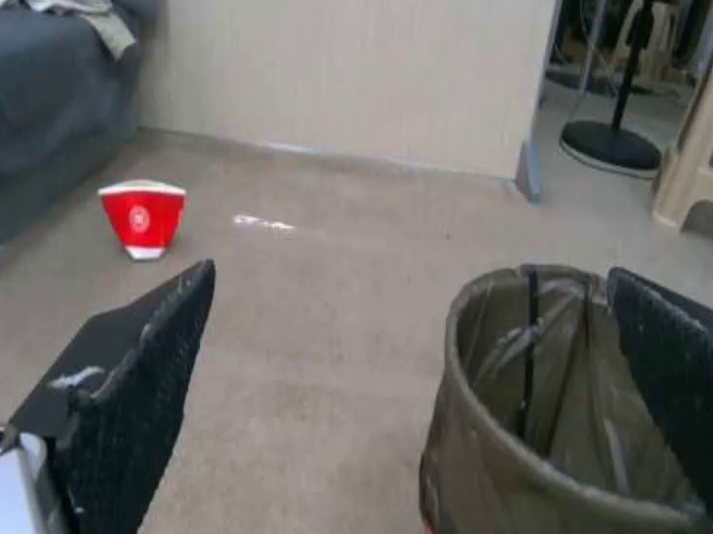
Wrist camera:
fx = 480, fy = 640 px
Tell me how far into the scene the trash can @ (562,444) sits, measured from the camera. About 0.52m.
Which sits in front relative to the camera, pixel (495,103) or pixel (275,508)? Pixel (275,508).
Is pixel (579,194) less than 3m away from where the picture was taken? Yes.
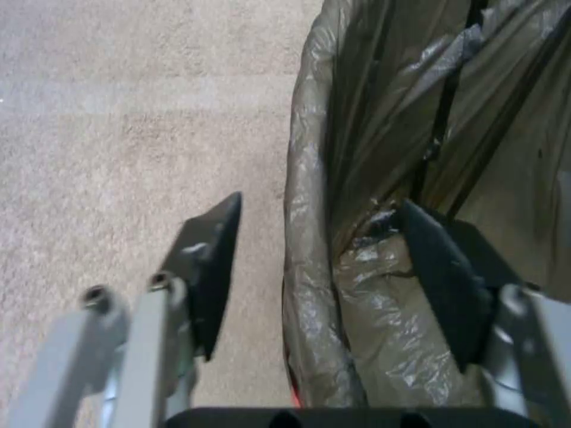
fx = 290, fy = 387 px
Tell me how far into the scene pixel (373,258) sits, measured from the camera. About 0.32m.
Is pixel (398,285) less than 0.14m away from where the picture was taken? No.
